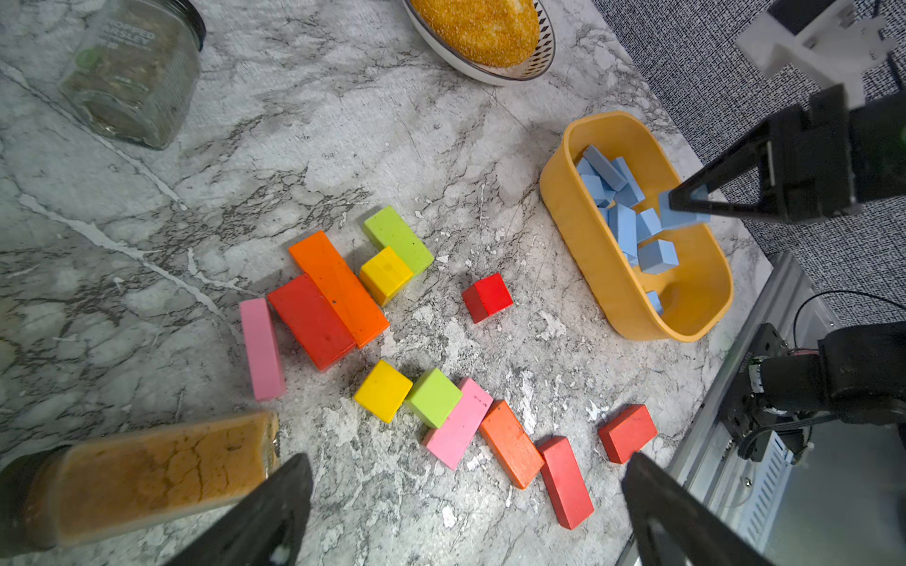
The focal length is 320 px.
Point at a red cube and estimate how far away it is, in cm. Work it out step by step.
Location: (486, 297)
Opposite edges: (467, 307), (506, 288)
Apparent size = √((506 − 467)² + (307 − 288)²) = 43 px
Real size ≈ 3.7 cm
Distance = focal length × real size ÷ apparent size = 320 × 3.7 ÷ 43 = 27.5 cm
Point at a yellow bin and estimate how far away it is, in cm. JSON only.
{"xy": [693, 287], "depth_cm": 38.2}
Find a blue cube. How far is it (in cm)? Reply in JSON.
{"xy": [658, 258], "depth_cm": 36.9}
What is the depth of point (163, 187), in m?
0.223
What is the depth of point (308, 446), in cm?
21.3
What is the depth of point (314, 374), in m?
0.226
